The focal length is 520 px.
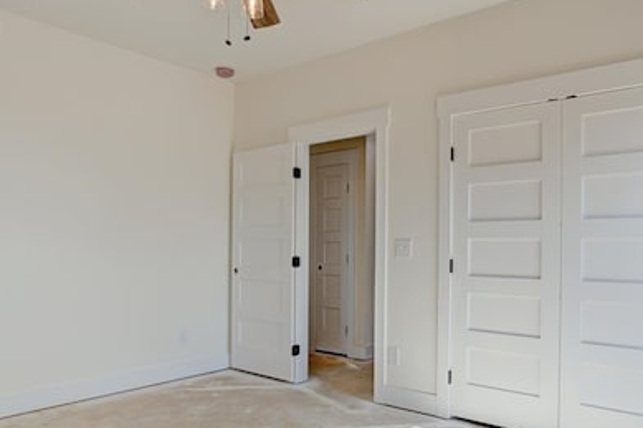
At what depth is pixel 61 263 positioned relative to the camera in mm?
3906

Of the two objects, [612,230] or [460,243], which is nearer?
[612,230]

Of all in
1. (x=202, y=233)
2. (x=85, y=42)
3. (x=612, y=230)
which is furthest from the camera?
(x=202, y=233)

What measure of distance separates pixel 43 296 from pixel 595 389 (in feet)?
12.2

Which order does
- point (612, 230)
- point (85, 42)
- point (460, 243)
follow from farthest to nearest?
point (85, 42), point (460, 243), point (612, 230)

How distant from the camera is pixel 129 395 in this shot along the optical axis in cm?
403

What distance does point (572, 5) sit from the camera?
3.08m

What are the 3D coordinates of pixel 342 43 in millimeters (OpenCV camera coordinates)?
(173, -1311, 4070)

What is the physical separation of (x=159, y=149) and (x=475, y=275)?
2845mm

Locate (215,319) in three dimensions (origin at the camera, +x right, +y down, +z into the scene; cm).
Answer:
(-99, 101, 486)

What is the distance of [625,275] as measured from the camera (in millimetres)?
2777

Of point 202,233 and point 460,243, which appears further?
point 202,233

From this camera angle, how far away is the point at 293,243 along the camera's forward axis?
4.47 m

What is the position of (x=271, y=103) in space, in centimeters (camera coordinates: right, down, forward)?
(-45, -100, 480)

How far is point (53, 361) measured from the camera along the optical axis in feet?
12.5

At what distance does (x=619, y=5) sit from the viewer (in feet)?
9.54

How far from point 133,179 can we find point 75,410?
5.98ft

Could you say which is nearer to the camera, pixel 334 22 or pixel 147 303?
pixel 334 22

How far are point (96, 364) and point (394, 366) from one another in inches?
91.1

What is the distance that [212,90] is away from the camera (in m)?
4.97

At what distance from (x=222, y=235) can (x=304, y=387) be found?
1.66 m

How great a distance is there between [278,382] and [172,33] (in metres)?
2.91

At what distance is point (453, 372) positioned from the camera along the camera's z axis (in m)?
3.41
